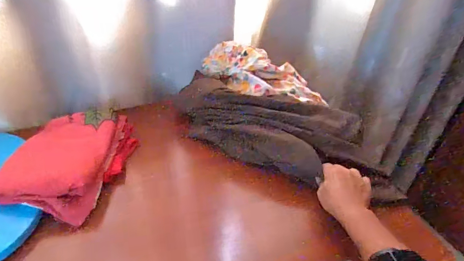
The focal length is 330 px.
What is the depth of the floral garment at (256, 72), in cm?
66.6
